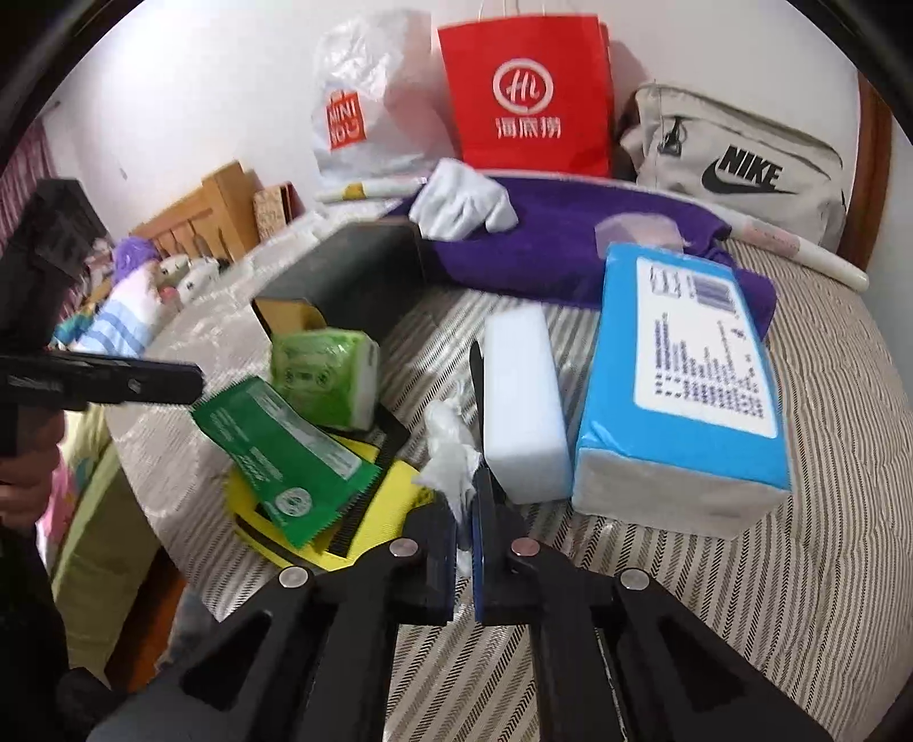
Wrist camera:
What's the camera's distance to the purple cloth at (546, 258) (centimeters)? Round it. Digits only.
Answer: 23
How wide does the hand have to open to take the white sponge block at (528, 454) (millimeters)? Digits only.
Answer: 30
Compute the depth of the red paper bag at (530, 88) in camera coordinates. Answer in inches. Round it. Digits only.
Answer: 13
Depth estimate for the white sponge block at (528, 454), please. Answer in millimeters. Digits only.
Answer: 122
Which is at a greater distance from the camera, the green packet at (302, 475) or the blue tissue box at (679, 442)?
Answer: green packet
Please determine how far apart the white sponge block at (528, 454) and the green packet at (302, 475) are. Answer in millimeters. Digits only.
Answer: 107
